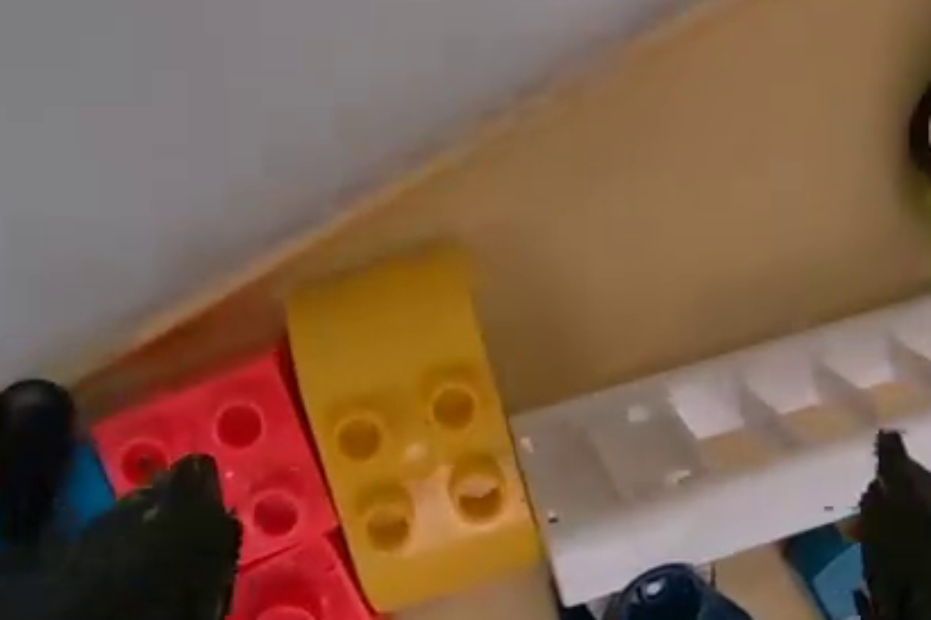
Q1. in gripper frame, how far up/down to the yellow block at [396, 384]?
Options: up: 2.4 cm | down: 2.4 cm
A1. down: 2.4 cm

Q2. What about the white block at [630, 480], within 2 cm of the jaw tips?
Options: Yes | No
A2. No

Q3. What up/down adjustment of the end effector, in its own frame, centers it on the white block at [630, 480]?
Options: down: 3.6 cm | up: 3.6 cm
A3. down: 3.6 cm

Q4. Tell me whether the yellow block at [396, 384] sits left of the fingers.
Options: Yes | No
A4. Yes

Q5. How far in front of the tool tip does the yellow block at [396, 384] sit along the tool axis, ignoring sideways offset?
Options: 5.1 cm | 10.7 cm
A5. 5.1 cm

